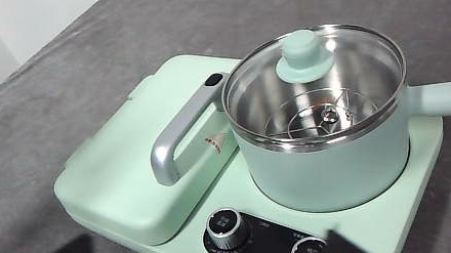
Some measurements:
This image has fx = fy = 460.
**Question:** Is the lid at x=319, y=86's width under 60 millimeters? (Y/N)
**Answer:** N

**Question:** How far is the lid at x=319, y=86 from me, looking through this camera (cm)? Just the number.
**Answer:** 38.8

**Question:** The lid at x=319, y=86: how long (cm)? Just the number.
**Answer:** 15.0

